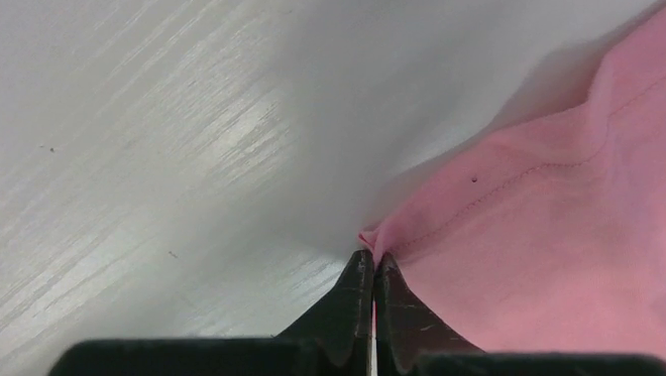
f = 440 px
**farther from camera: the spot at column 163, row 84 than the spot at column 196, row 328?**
No

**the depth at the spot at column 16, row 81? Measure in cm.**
13

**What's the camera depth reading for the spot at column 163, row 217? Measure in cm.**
14

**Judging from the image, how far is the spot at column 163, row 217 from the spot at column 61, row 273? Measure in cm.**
4

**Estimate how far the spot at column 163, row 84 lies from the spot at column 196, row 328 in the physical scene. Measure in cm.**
9

